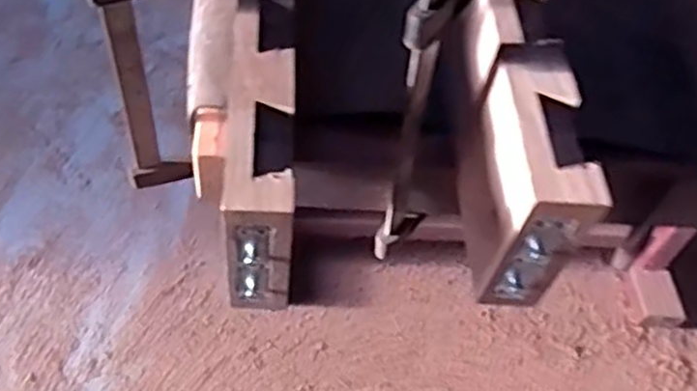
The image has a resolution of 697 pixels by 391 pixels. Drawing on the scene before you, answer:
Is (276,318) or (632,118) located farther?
(276,318)

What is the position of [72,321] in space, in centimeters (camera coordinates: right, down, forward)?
(-54.0, 25.0, 136.1)

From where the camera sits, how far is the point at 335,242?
4.877 feet

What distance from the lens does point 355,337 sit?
55.77 inches

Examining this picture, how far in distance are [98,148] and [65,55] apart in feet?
1.11

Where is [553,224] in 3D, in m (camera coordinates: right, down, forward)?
(0.135, 0.017, 0.531)

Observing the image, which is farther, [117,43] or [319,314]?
[319,314]

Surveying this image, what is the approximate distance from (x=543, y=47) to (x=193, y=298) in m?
1.01

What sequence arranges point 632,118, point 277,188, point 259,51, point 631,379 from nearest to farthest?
point 277,188 → point 259,51 → point 632,118 → point 631,379

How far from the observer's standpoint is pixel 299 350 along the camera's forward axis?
1.39 metres

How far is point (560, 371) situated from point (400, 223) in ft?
2.52

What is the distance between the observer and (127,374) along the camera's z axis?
52.33 inches

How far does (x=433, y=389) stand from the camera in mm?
1369

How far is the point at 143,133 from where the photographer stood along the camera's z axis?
729 millimetres

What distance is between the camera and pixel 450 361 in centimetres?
139.6

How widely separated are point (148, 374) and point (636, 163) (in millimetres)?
954

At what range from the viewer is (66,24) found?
5.825 ft

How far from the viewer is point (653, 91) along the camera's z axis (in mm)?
748

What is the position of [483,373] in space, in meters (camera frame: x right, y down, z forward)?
(0.226, 0.310, 1.388)

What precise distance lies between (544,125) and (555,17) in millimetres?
319

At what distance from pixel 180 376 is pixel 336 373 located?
288mm

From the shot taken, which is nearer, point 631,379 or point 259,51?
point 259,51

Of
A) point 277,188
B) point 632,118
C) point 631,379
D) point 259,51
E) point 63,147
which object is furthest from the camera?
point 63,147
